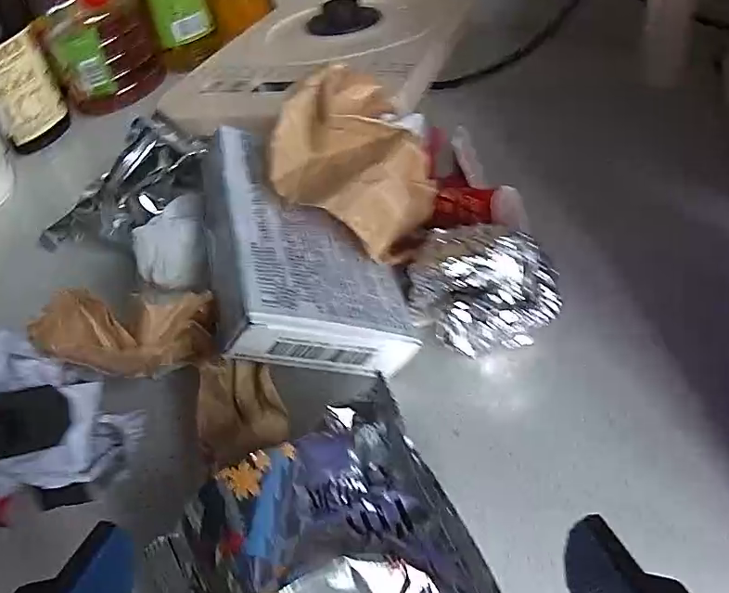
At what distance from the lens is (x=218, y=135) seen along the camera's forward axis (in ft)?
0.70

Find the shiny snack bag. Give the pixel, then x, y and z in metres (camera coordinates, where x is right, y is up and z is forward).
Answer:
(329, 534), at (-0.008, -0.055, 0.123)

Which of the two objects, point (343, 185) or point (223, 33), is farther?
point (223, 33)

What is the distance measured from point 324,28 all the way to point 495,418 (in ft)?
1.04

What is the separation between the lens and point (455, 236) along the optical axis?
0.20 meters

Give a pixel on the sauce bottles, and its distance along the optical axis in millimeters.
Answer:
[88, 14], 367 millimeters

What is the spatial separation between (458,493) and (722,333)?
126 millimetres

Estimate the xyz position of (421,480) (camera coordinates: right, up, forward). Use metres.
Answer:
(0.015, -0.048, 0.142)

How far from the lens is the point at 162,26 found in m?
0.42

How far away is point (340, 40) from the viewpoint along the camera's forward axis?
0.37m

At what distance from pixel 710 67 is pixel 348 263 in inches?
13.89

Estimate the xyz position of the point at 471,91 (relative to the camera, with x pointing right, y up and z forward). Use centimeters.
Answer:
(6.8, 13.2, 34.3)

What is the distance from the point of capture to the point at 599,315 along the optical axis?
210mm

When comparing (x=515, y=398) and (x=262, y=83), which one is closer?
(x=515, y=398)

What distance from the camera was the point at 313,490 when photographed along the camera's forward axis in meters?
0.13

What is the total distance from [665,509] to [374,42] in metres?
0.32

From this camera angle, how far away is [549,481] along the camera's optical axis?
0.17 meters

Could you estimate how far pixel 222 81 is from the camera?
0.35 metres

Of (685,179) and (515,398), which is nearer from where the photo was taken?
(515,398)
